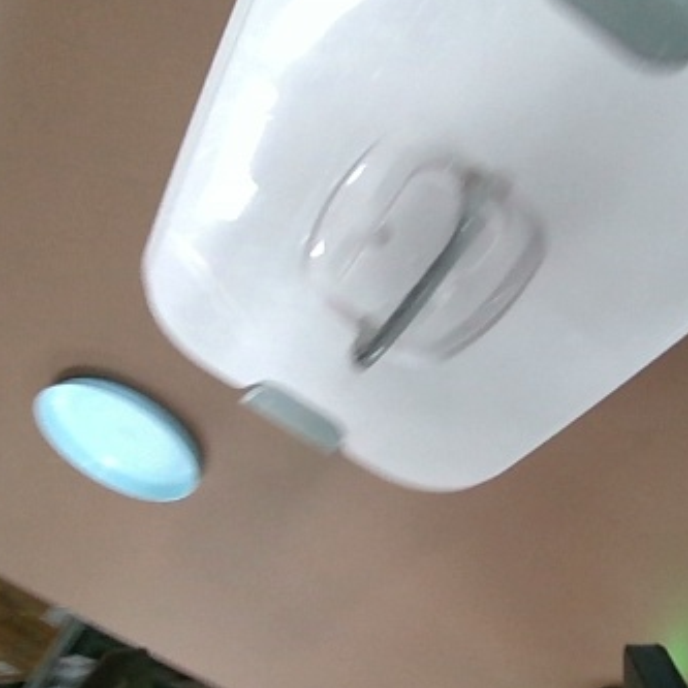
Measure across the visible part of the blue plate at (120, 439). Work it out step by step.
Real size ≈ 18.4 cm
Edge pixels: (41, 393), (197, 482)
Size in the image = sqrt((197 - 41)^2 + (482 - 393)^2) = 180 px
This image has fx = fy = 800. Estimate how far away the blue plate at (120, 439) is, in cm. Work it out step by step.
Depth = focal length * real size / size in the image = 800 * 18.4 / 180 = 81.8 cm
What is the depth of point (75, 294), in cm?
71.3
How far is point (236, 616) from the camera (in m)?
1.098
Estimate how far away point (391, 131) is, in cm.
33.2
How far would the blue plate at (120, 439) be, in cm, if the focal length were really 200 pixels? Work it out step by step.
Depth = focal length * real size / size in the image = 200 * 18.4 / 180 = 20.4 cm
